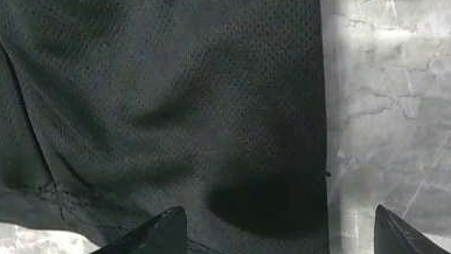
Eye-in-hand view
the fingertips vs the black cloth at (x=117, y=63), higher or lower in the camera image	lower
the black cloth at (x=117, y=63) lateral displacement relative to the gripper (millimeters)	50 to the left
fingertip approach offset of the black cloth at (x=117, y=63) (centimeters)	3.2
